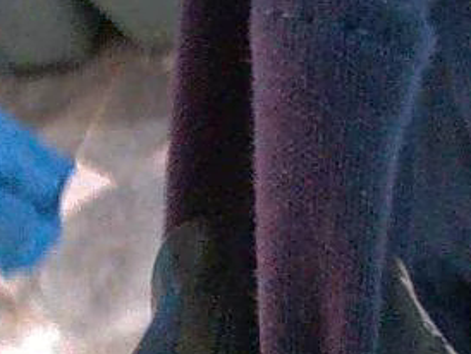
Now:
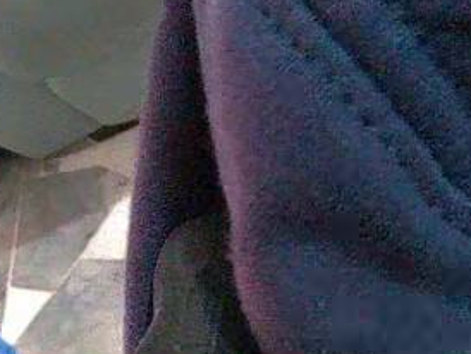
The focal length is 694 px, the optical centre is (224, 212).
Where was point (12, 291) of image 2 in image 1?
[79, 168]
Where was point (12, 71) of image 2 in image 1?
out of view
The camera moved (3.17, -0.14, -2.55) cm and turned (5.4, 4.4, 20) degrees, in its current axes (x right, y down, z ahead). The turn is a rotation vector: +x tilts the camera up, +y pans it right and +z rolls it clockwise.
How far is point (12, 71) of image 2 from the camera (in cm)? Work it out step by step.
In image 1: out of view, so can't triangulate
Depth: about 90.0 cm
